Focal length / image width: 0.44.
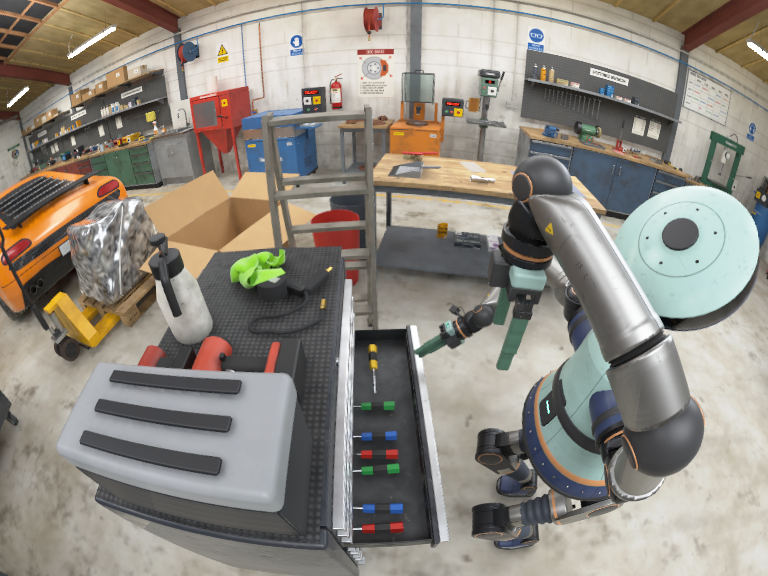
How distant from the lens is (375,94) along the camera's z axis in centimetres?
406.5

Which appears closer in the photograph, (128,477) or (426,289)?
(128,477)

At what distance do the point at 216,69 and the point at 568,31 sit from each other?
16.883 feet

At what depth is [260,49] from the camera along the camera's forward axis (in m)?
3.810

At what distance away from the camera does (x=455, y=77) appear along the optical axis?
373.1 centimetres

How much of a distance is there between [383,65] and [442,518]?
15.449 feet

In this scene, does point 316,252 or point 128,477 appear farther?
point 316,252

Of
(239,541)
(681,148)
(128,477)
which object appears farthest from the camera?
(681,148)

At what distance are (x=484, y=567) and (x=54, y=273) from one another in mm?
3926

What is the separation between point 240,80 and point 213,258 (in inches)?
184.09

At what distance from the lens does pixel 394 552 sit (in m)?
1.062

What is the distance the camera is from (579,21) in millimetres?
2831

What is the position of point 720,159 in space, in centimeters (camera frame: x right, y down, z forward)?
(542.5, -207.2, 316.0)

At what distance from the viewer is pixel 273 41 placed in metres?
3.741

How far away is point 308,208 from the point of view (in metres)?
3.659

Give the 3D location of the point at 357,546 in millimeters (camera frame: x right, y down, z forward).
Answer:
(-63, 611, 628)

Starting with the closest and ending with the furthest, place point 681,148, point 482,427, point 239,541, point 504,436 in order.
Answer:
point 239,541 → point 504,436 → point 482,427 → point 681,148

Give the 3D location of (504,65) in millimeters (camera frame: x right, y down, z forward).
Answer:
(1557, -2876, 3487)

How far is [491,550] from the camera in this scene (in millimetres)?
1040

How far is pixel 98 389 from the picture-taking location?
36.9 cm

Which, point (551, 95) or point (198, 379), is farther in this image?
point (551, 95)

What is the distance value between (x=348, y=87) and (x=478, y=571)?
199.14 inches

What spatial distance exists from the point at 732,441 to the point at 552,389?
207.6 cm
